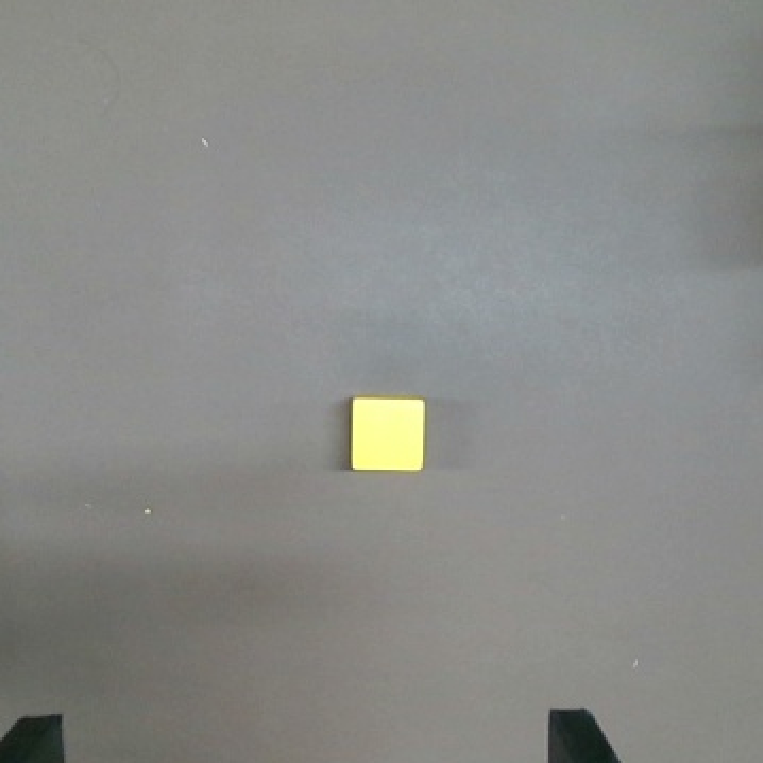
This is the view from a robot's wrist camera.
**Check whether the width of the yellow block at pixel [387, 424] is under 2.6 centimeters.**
no

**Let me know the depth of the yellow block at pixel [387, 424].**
about 56.5 centimeters

